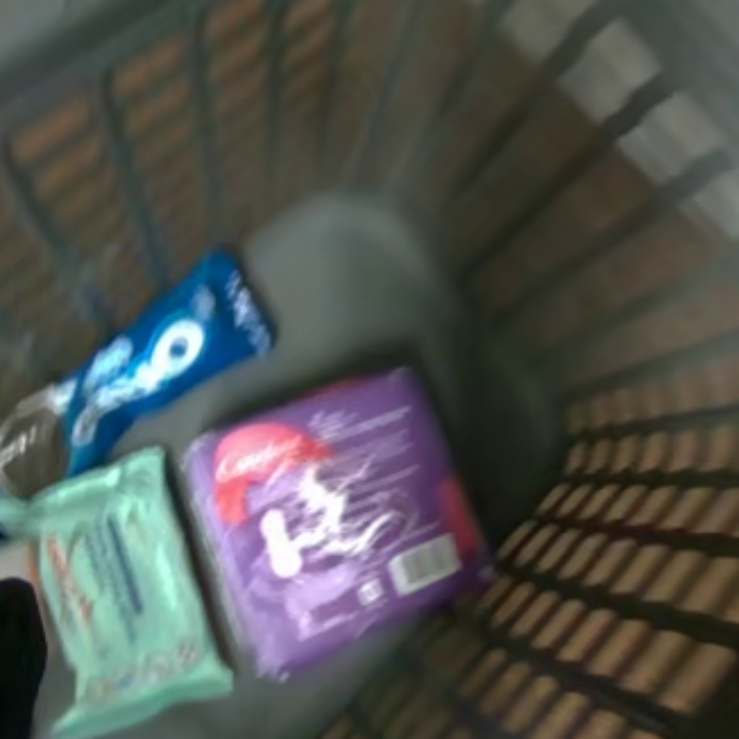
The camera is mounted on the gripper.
**If the purple pack is towed to the right on screen, is it being pulled toward the packet near column 198, row 329?**
no

**A tool is carried from the packet near column 198, row 329 straight over to the purple pack. Does it head left or right in the picture?**
right

